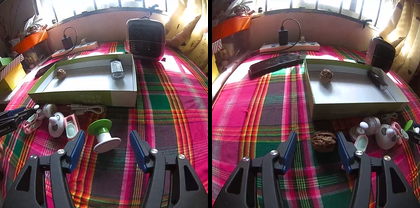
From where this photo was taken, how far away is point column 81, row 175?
The picture puts point column 81, row 175 at a depth of 0.100 metres.
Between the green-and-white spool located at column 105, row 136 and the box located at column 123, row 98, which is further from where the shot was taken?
In terms of distance to the camera, between the box located at column 123, row 98 and the green-and-white spool located at column 105, row 136 the larger belongs to the box.
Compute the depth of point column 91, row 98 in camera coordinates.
Point column 91, row 98 sits 0.159 metres from the camera.
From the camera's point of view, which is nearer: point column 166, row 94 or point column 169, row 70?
Between point column 166, row 94 and point column 169, row 70, the lens is nearest to point column 166, row 94.
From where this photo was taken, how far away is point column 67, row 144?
Looking through the camera, point column 67, row 144 is about 0.086 metres away.
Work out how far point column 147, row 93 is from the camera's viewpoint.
Point column 147, row 93 has a depth from the camera of 0.174 metres.
